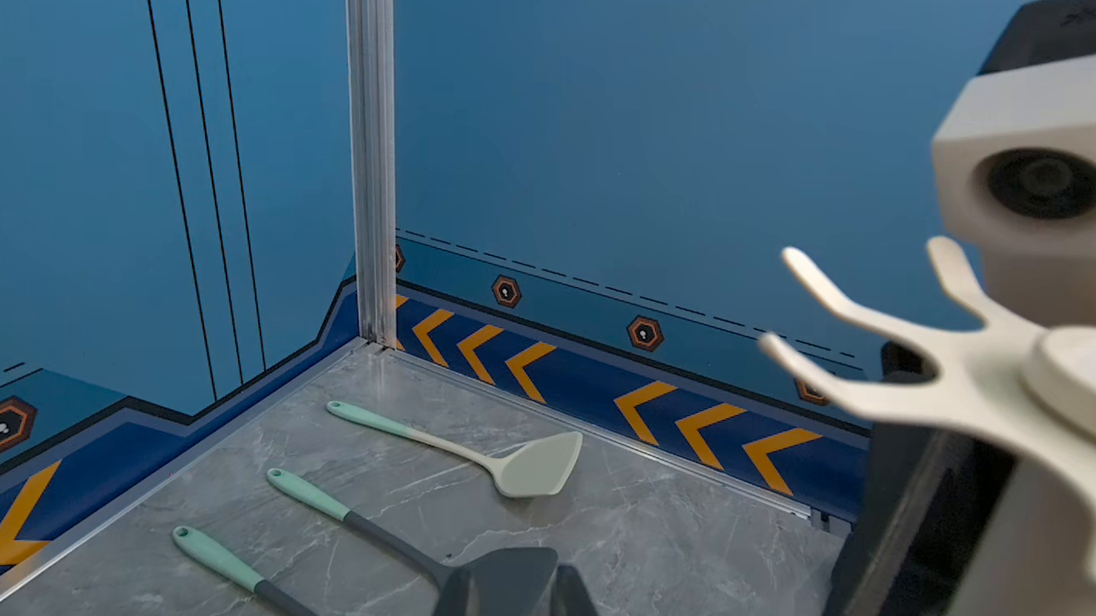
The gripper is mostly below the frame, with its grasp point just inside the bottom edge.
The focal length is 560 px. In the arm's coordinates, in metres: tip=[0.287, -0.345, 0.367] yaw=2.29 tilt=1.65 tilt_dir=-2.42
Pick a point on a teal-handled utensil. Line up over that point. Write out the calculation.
Teal-handled utensil: at (509, 574)
Going straight down, the gripper lands: below the image
Error right in the image: about 0.021 m
Error up in the image: about 0.283 m
Image right, in the arm's axes = (cos(yaw), sin(yaw)) = (cos(2.29), sin(2.29)) = (-0.659, 0.752)
Image up, in the arm's axes = (-sin(yaw), cos(yaw)) = (-0.752, -0.659)
Move = error right * image right + error up * image up = 0.021 * (-0.659, 0.752) + 0.283 * (-0.752, -0.659) = (-0.227, -0.171) m
Goal = tip + move = (0.287, -0.345) + (-0.227, -0.171) = (0.060, -0.516) m
Length of the move = sqrt((-0.227)^2 + (-0.171)^2) = 0.284 m
Lined up before moving (within 0.02 m)? 0.284 >= 0.02, so no
